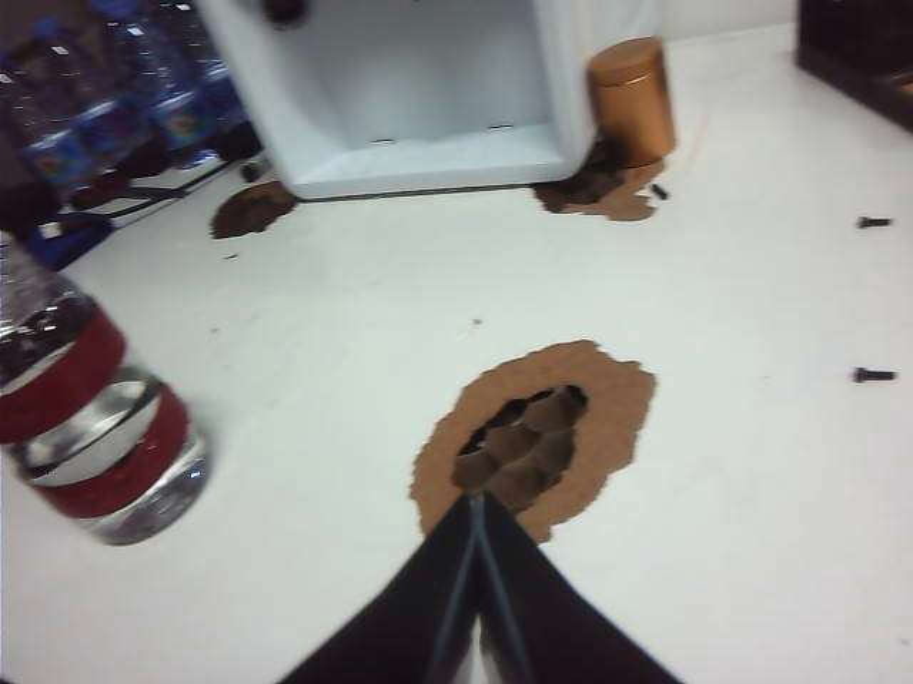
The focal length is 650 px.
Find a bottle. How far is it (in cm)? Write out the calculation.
Pixel: (150, 67)
Edge pixels: (129, 94), (182, 58)
Span in pixels = sqrt((182 - 129)**2 + (94 - 58)**2) = 64 px
Physical span ~ 6.7 cm
Distance = focal length * physical span / span in pixels = 650 * 6.7 / 64 = 68.0 cm
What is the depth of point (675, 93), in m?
0.492
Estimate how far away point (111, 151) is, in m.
0.759
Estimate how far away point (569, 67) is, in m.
0.386
